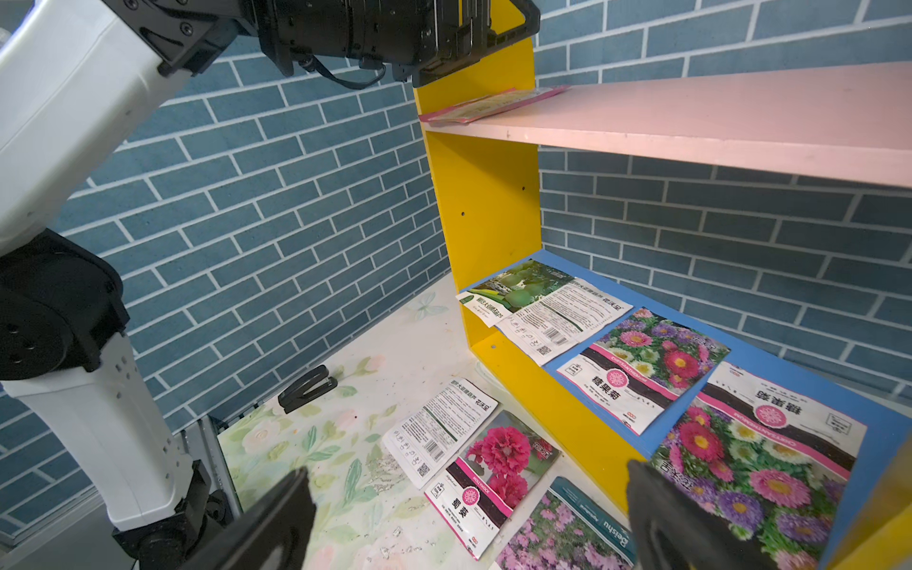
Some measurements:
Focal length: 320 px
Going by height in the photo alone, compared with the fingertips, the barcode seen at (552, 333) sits higher.
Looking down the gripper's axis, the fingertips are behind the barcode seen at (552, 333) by 326 millimeters.
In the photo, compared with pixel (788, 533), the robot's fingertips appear higher.
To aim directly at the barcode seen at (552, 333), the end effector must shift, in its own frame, down.
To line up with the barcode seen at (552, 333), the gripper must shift right.
